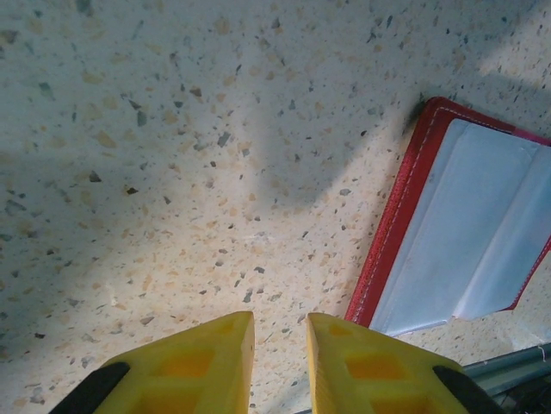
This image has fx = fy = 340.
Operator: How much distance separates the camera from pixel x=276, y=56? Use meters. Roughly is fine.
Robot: 0.08 m
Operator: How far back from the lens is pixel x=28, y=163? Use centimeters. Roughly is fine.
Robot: 7 cm
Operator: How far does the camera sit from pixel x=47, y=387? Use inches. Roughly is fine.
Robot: 4 in
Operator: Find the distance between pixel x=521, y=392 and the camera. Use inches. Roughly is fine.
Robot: 13 in
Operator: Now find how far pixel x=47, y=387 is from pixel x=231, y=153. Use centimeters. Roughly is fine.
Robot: 8 cm
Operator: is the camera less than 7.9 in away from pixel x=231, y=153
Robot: yes
